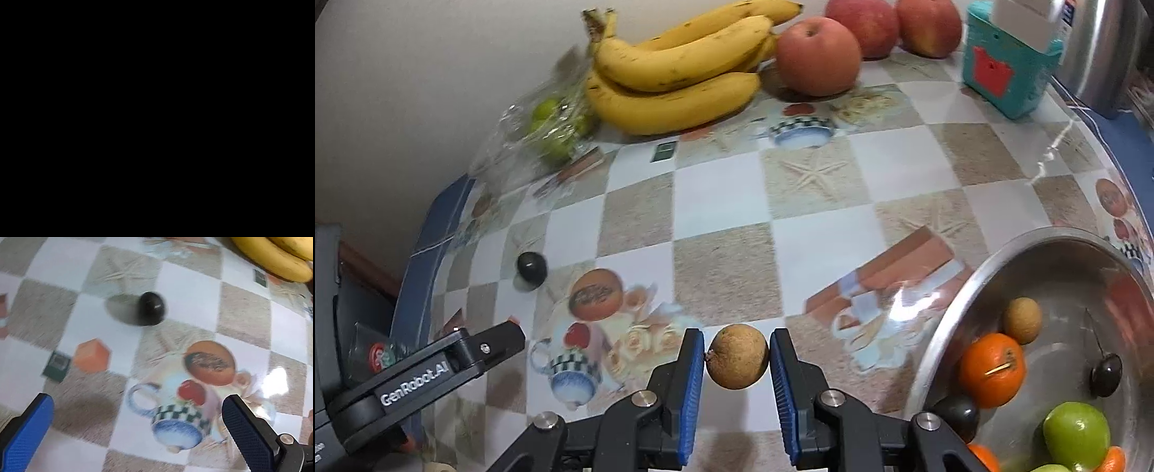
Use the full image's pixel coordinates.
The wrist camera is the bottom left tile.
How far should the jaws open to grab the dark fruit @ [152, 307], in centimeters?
2.4
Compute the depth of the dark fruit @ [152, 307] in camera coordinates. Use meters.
0.163
